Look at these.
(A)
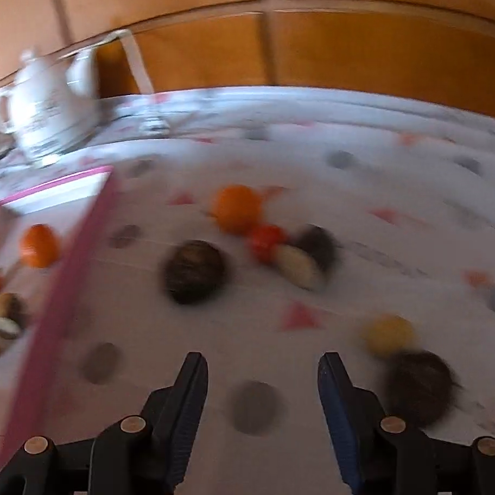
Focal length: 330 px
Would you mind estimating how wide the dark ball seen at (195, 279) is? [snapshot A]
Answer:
Maybe 4.6 cm.
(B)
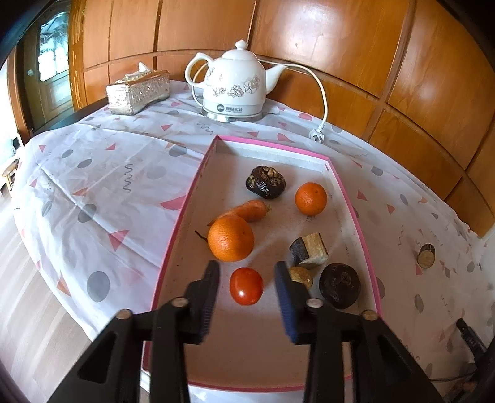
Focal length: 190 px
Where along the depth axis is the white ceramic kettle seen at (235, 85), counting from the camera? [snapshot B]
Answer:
Around 32.6 cm.
